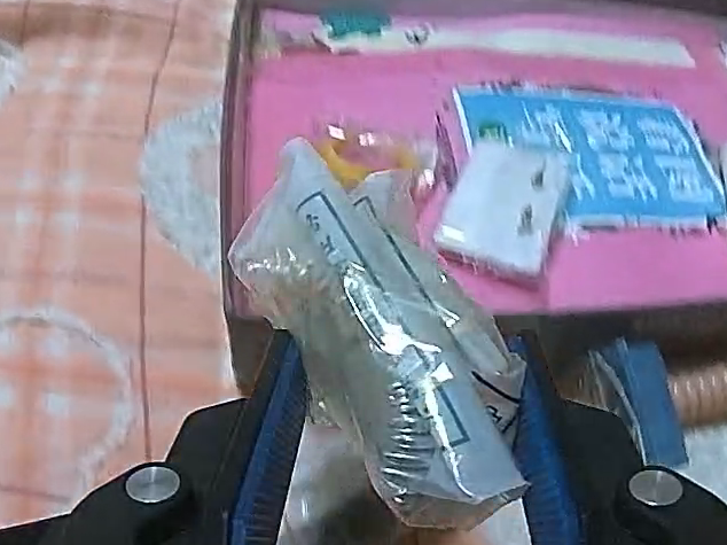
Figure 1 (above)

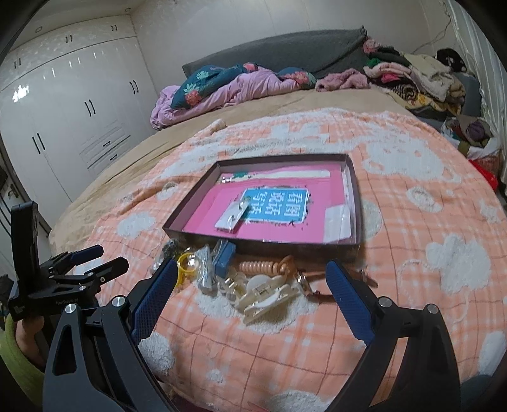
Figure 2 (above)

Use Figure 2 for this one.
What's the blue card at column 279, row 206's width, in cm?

My estimate is 10.3 centimetres.

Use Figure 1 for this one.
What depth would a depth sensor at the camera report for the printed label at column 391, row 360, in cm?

11.0 centimetres, roughly.

